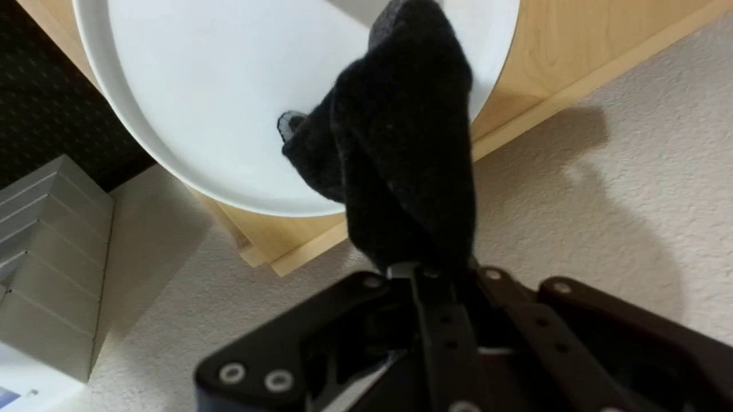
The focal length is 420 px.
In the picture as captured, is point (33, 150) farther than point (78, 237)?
Yes

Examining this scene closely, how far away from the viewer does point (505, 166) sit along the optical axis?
20.27 inches

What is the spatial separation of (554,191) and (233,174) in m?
0.341

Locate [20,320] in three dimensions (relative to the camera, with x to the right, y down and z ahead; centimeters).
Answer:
(-40.8, 13.3, 49.7)

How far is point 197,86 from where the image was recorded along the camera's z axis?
259 mm

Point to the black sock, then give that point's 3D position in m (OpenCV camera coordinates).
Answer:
(409, 138), at (0.014, -0.022, 0.131)

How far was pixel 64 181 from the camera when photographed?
755 mm

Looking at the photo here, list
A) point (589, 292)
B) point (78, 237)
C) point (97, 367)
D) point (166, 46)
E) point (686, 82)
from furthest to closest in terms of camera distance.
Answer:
point (78, 237)
point (97, 367)
point (686, 82)
point (166, 46)
point (589, 292)

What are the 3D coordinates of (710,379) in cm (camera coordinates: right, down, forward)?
(7.2, 3.6, 8.8)

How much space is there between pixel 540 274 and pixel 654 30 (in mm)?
241

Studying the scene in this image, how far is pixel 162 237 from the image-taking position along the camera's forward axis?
717mm

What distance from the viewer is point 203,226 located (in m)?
0.690

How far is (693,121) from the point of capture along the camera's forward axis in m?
0.455

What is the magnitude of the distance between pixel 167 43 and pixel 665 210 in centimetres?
43.5

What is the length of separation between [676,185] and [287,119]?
0.377m

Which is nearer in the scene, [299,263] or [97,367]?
[299,263]

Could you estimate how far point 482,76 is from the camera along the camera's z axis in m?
0.315

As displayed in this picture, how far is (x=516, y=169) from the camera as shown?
19.88 inches
